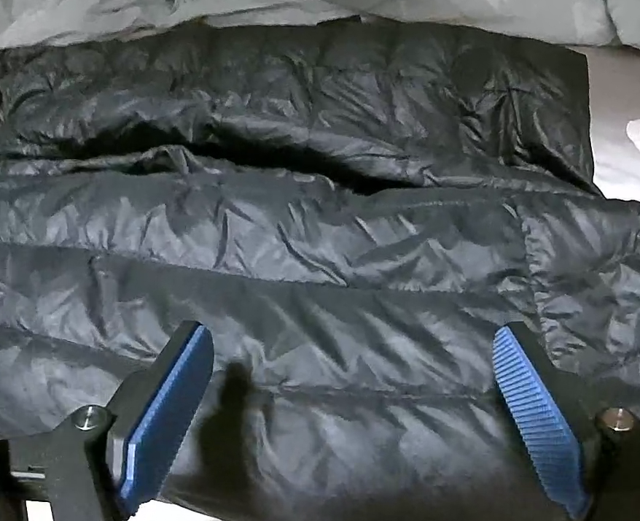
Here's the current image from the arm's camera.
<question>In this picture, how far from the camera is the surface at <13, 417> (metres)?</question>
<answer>The depth is 0.133 metres.</answer>
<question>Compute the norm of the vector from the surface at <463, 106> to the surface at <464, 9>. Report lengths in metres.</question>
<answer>0.267 metres</answer>
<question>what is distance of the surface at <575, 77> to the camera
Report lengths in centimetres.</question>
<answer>I'd estimate 25.5 centimetres.</answer>
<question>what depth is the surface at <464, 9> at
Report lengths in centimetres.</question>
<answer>About 42.8 centimetres from the camera.</answer>
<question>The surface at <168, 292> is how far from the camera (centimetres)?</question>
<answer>About 15.9 centimetres from the camera.</answer>
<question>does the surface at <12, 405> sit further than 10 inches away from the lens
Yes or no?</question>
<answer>No</answer>
